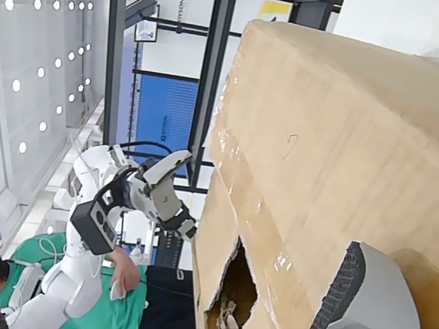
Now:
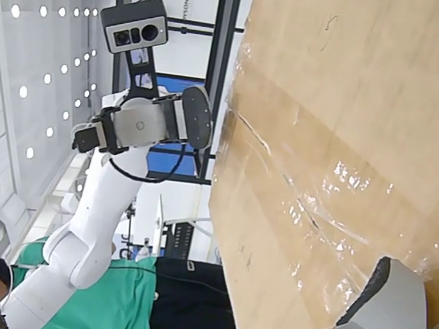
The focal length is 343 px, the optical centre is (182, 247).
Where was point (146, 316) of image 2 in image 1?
[136, 324]
